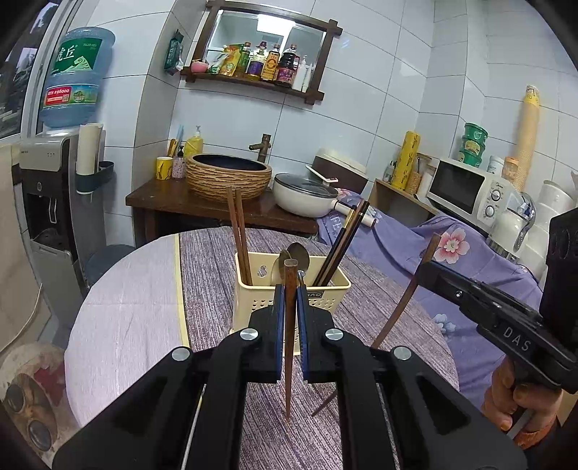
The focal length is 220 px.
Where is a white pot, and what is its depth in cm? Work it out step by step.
Position in the image: (302, 196)
Edges: (272, 187), (333, 207)
Span in the image = sqrt((333 - 272)^2 + (207 - 187)^2) = 64 px
True span ≈ 25.7 cm
Depth = focal length * true span / span in the image = 220 * 25.7 / 64 = 88.3 cm
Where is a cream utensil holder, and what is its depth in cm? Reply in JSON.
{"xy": [257, 296], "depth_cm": 23.6}
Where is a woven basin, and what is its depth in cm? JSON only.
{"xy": [211, 173], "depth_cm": 75.4}
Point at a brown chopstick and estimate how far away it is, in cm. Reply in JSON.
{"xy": [241, 227], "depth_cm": 26.3}
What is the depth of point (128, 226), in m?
0.795
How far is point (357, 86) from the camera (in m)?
1.049
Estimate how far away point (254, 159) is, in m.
1.164
